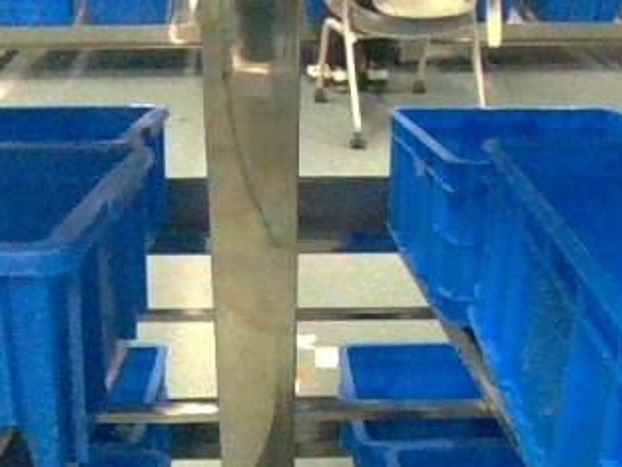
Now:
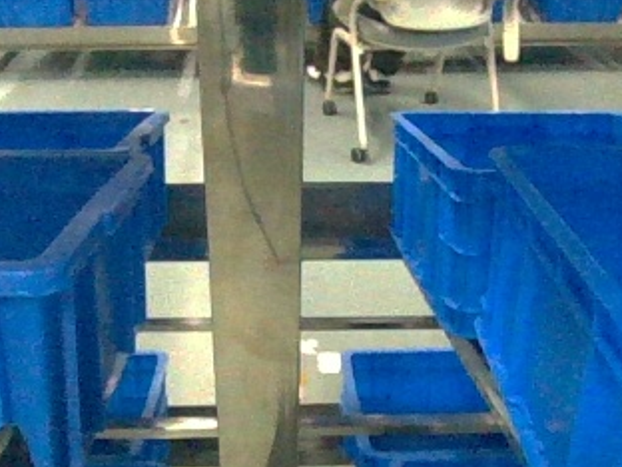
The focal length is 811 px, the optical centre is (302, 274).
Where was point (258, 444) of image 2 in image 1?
[257, 416]
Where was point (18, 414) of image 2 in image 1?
[26, 388]
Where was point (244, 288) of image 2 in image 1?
[243, 263]
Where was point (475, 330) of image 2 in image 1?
[468, 318]
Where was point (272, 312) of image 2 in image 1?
[270, 288]
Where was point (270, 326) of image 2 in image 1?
[268, 302]
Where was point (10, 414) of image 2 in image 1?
[18, 389]
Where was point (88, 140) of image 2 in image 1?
[90, 133]
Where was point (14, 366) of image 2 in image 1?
[22, 344]
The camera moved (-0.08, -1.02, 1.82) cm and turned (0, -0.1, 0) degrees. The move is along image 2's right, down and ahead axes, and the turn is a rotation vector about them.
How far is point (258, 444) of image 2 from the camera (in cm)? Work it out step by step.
Match in image 1: (257, 416)
Lens distortion: small
Corrected for the turn = (257, 416) rotated by (0, 0.1, 0) degrees = (258, 416)
Parallax in y = 416 - 444 = -28 px
Pixels from centre = 416 - 274 = 142 px
Depth = (focal length * move down - pixels from centre * move ahead) / parallax = (811 * (-1.02) - 142 * 1.82) / (-28) = (-827.22 - 258.44) / (-28) = -1085.66 / (-28) = 38.8 cm
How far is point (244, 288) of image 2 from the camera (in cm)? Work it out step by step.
Match in image 1: (243, 263)
Lens distortion: small
Corrected for the turn = (243, 263) rotated by (0, 0.1, 0) degrees = (244, 263)
Parallax in y = 263 - 288 = -25 px
Pixels from centre = 263 - 274 = -11 px
Depth = (focal length * move down - pixels from centre * move ahead) / parallax = (811 * (-1.02) - (-11) * 1.82) / (-25) = (-827.22 - (-20.02)) / (-25) = -807.2 / (-25) = 32.3 cm
